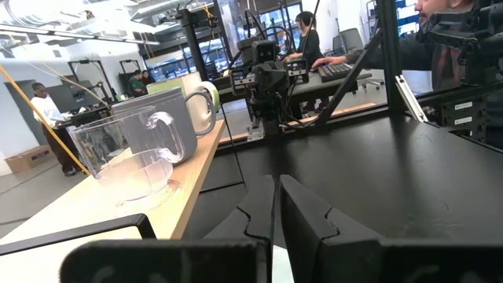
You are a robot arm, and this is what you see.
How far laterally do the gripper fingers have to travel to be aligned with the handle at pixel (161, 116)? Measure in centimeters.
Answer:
Probably 8.8 centimeters to the left.
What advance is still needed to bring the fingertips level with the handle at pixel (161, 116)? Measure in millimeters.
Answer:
It's 112 millimeters.
